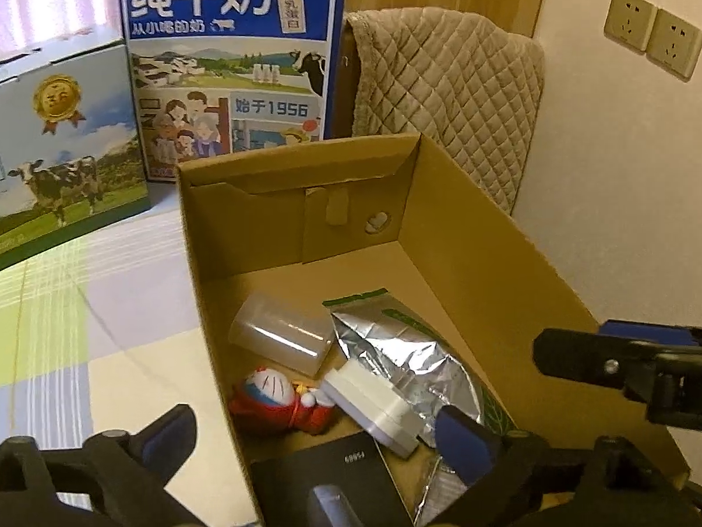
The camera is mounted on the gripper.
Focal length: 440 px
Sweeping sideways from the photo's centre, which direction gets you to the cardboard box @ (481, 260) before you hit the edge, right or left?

Right.

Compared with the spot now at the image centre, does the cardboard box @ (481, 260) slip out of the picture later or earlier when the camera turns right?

Later.

